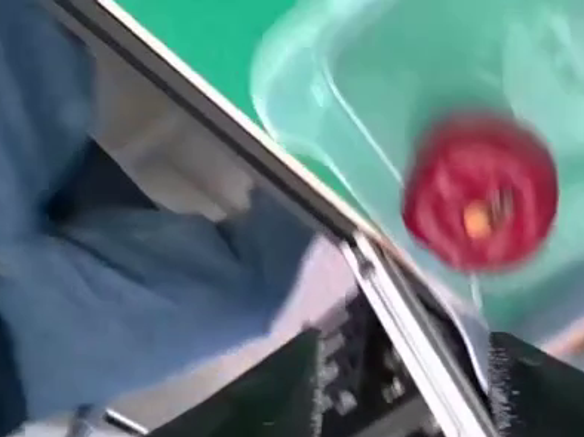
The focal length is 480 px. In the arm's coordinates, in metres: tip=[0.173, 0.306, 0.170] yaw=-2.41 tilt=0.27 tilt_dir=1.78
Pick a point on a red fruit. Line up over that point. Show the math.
Red fruit: at (479, 193)
Spot straight below the gripper: (425, 186)
Offset right in the image ≈ 0.019 m
Offset up in the image ≈ 0.002 m
Image right, in the arm's axes = (cos(yaw), sin(yaw)) = (cos(-2.41), sin(-2.41)) = (-0.744, -0.668)
Image up, in the arm's axes = (-sin(yaw), cos(yaw)) = (0.668, -0.744)
Move = offset right × image right + offset up × image up = 0.019 × (-0.744, -0.668) + 0.002 × (0.668, -0.744) = (-0.013, -0.014) m
New position = tip + move = (0.173, 0.306) + (-0.013, -0.014) = (0.160, 0.292) m
Length of the move = √((-0.013)² + (-0.014)²) = 0.019 m
Lined up before moving (within 0.02 m)? 0.019 < 0.02, so yes
